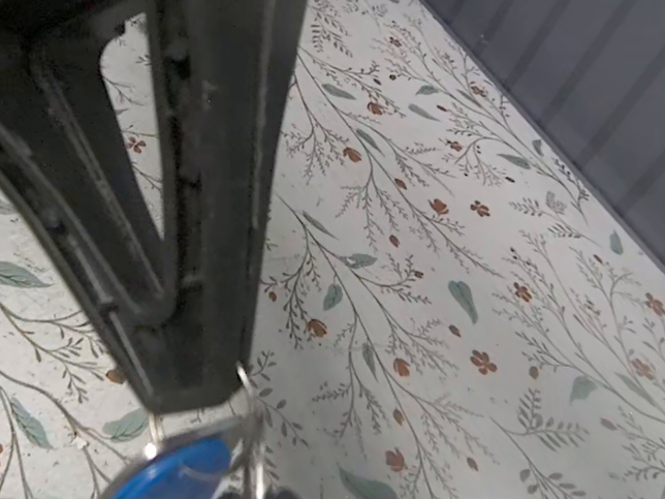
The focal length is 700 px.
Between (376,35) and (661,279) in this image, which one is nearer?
(661,279)

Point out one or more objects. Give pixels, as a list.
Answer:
- small split ring (248, 433)
- blue-headed key (163, 474)

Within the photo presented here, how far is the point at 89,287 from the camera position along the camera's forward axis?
0.103 meters

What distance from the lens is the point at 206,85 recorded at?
0.085 m

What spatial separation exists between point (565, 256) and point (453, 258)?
4.39 inches

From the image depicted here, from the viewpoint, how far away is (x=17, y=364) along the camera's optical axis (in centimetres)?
32.2

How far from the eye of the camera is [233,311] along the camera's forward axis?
0.098 m

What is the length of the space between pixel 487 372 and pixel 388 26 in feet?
1.266

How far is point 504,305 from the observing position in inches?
19.55

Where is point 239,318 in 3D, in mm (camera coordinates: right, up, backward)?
(-14, -8, -99)

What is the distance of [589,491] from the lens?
0.426m

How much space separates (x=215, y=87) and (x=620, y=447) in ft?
1.420

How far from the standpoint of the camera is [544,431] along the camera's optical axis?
0.440 m

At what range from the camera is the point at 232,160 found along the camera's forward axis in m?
0.092

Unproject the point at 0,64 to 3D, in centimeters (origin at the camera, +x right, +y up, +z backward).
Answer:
(-5.3, 2.8, -10.3)

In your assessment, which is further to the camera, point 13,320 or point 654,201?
point 654,201

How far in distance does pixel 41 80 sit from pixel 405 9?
2.248 feet
